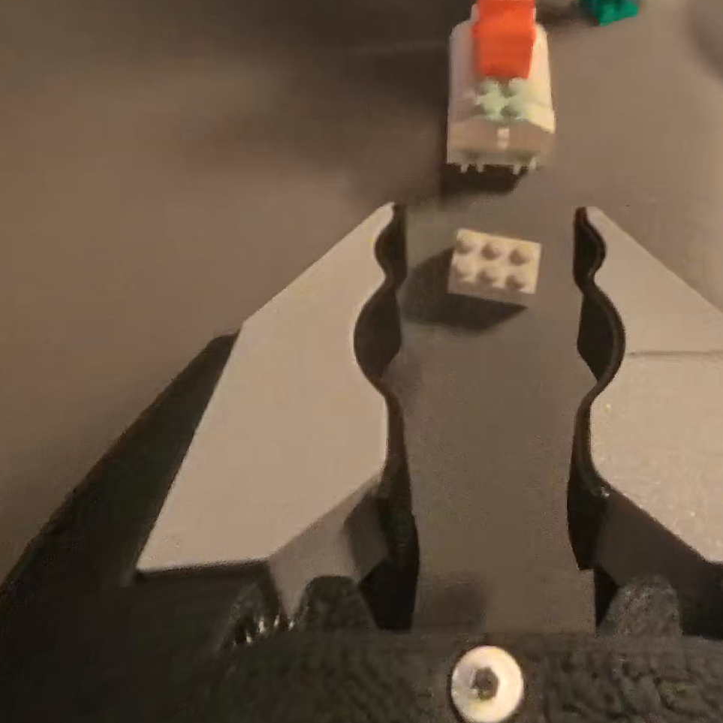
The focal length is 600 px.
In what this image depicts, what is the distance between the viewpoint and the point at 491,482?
155 mm

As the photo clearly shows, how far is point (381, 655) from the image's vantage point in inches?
2.26

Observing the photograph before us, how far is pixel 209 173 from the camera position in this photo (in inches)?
7.61

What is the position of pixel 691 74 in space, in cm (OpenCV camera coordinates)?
(11.9, -10.3, 18.6)

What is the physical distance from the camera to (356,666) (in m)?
0.057

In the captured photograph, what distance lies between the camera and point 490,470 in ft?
0.513

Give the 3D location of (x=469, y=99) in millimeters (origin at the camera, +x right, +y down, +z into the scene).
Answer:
(32, -77, 166)

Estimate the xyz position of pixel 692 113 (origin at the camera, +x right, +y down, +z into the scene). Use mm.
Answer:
(115, -86, 181)

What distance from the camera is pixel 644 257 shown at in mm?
103

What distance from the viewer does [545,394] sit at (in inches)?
6.29

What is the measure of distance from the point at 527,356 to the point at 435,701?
120mm

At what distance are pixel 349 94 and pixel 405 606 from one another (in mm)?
153

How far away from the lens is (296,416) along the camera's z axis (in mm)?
86

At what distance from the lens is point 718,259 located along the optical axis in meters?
0.164
